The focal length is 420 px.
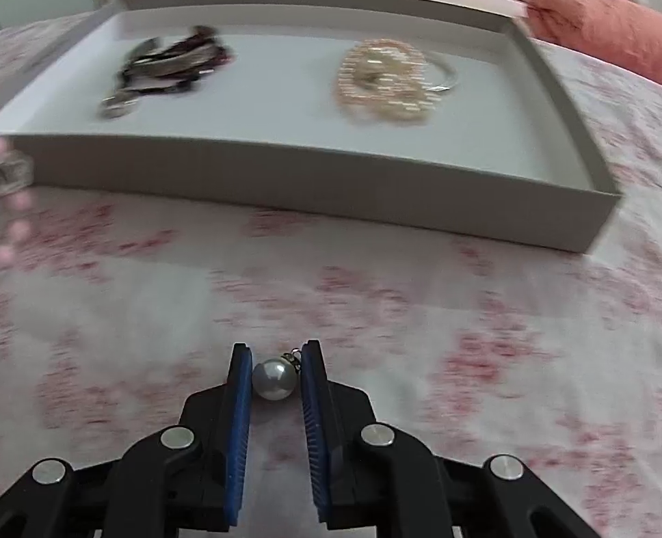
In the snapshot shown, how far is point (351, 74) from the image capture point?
234 millimetres

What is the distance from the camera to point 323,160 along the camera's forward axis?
14.3cm

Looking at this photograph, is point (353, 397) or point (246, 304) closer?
point (353, 397)

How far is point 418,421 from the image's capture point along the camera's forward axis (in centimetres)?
12.2

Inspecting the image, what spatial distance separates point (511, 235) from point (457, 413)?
7.6 centimetres

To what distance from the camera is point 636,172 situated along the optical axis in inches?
8.24

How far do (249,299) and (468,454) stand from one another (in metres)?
0.09

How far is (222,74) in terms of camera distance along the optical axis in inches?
9.38

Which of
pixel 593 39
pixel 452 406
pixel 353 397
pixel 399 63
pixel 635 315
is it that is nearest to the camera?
pixel 353 397

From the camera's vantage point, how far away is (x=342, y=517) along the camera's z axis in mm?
67

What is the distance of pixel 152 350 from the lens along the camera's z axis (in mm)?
130

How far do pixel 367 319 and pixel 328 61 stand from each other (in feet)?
0.61

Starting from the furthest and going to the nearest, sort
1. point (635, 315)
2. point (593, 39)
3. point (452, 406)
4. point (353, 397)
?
point (593, 39) > point (635, 315) > point (452, 406) > point (353, 397)

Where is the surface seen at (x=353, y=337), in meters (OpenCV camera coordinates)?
(0.008, 0.023, 0.139)

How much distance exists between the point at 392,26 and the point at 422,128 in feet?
0.41

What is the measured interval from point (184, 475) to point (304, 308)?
0.08 meters

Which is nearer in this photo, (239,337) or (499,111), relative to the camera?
(239,337)

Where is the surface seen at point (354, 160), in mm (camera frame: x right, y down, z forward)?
(8, -37, 141)

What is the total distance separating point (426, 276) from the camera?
155 millimetres

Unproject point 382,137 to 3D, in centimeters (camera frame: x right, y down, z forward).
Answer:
(2.7, -6.5, 20.3)

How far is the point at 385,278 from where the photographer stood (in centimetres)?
15.3

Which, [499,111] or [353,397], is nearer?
[353,397]

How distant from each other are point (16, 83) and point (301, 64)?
18.7cm
